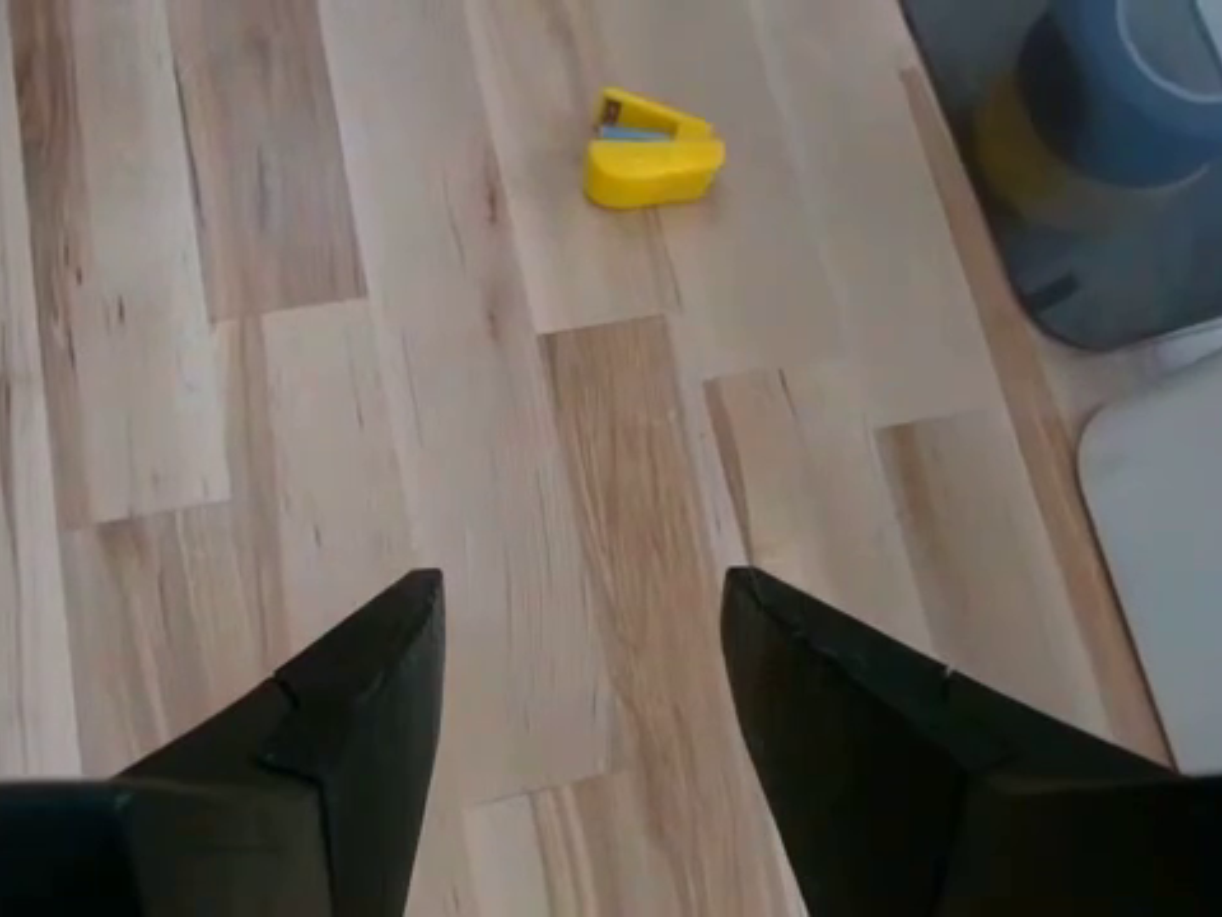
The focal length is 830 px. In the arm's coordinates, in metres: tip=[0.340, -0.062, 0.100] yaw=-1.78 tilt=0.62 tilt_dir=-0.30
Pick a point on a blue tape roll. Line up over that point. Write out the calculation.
Blue tape roll: pixel (1139, 131)
Going straight down, the gripper lands at: (536, 638)
Error right in the image ~ 0.152 m
Error up in the image ~ 0.126 m
Image right, in the arm's axes = (cos(yaw), sin(yaw)) = (cos(-1.78), sin(-1.78)) = (-0.208, -0.978)
Image up, in the arm's axes = (-sin(yaw), cos(yaw)) = (0.978, -0.208)
Move = error right * image right + error up * image up = 0.152 * (-0.208, -0.978) + 0.126 * (0.978, -0.208) = (0.092, -0.175) m
New position = tip + move = (0.340, -0.062) + (0.092, -0.175) = (0.432, -0.237) m
Length of the move = sqrt(0.092**2 + (-0.175)**2) = 0.198 m
Lined up to begin with (within 0.02 m)? 0.198 >= 0.02, so no
